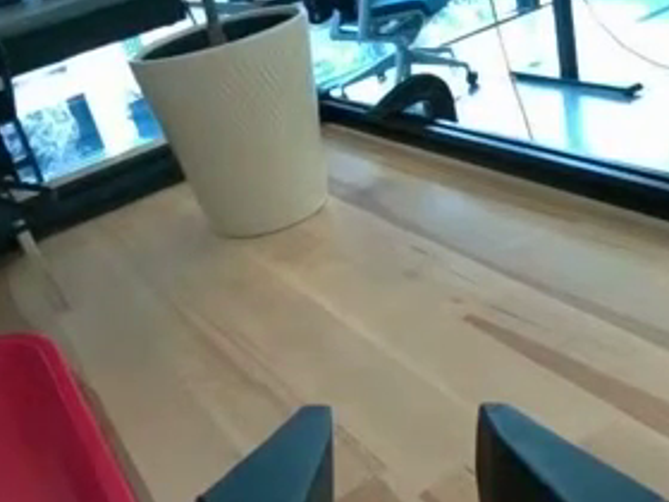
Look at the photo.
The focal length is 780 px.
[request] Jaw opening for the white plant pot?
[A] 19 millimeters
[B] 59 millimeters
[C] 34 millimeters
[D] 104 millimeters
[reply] D
